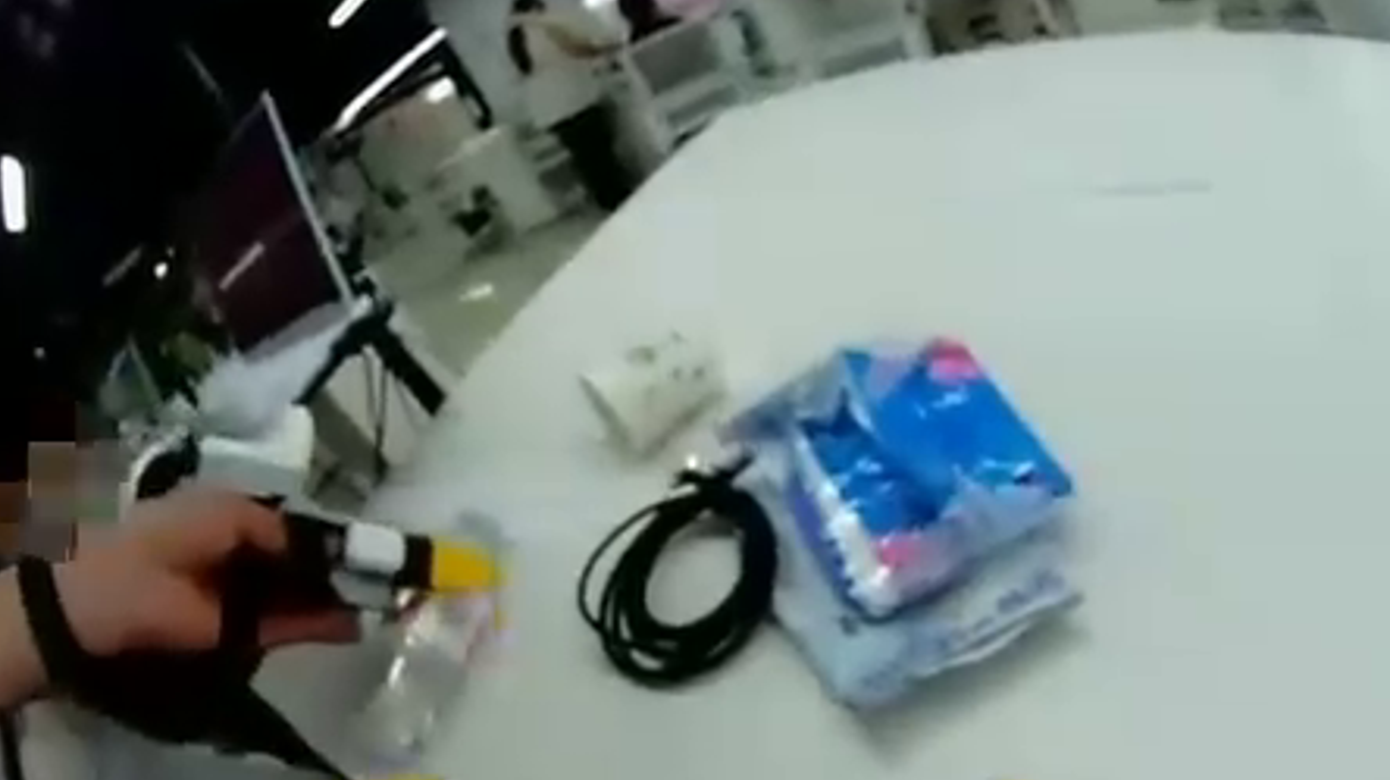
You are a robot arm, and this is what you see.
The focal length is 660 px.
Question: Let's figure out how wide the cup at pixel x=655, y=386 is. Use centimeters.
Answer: 5.9 cm

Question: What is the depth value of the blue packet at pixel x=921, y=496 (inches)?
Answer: 10.7 in

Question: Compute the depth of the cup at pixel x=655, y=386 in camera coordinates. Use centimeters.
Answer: 41.3 cm

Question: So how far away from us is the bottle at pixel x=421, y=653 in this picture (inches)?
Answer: 15.8 in

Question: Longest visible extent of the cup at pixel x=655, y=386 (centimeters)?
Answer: 8.4 cm

